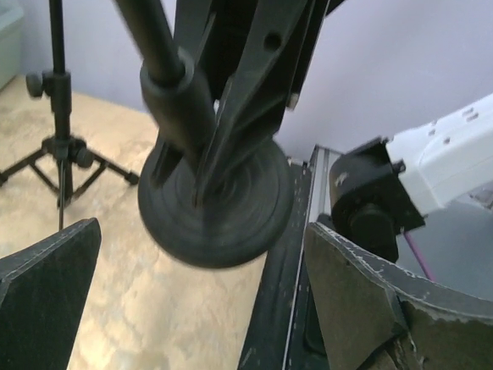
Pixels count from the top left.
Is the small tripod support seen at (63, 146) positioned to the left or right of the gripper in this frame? left
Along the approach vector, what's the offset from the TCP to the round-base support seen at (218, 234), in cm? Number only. 4.1
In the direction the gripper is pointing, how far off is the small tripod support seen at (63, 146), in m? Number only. 0.171
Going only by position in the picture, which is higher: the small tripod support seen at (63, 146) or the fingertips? the small tripod support seen at (63, 146)
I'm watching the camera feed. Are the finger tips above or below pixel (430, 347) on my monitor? above
